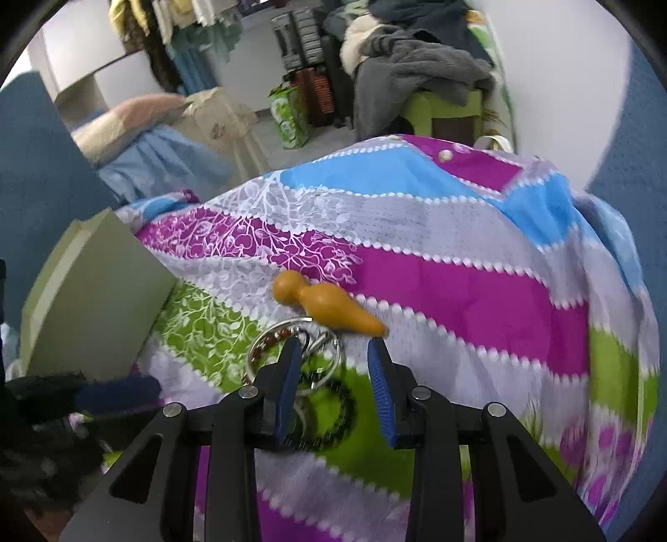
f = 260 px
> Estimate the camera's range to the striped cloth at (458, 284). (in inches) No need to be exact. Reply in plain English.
In this image, the depth of the striped cloth at (458, 284) is roughly 7 inches.
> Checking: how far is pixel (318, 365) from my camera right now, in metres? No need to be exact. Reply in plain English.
The distance between the lens and pixel (318, 365) is 0.17 metres.
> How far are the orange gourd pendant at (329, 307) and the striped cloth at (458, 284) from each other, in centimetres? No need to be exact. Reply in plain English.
The real-world distance between the orange gourd pendant at (329, 307) and the striped cloth at (458, 284) is approximately 10 centimetres.
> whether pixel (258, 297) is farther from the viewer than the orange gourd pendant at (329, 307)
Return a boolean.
true
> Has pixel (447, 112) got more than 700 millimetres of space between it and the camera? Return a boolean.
false
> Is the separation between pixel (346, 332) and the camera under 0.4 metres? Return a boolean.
true
